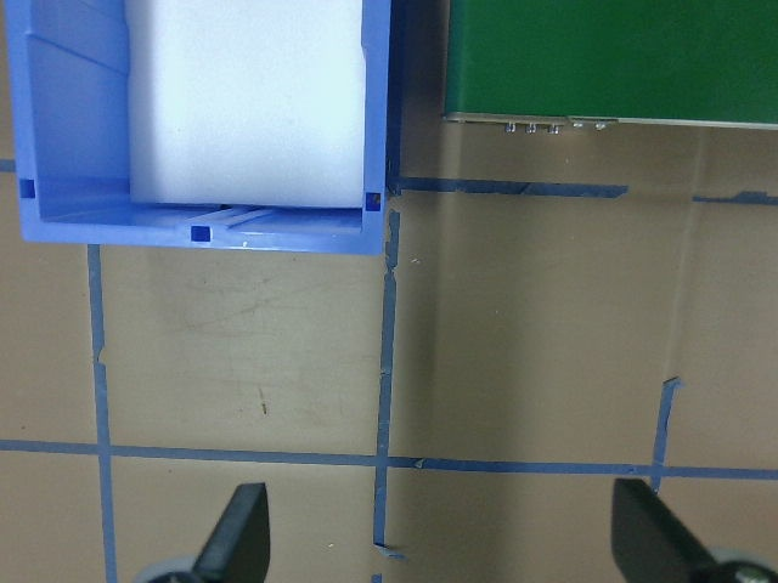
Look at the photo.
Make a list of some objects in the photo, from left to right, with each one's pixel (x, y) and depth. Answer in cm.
1. blue plastic bin: [69, 60], 33.0 cm
2. white foam sheet: [261, 102], 40.1 cm
3. green board: [711, 62], 35.4 cm

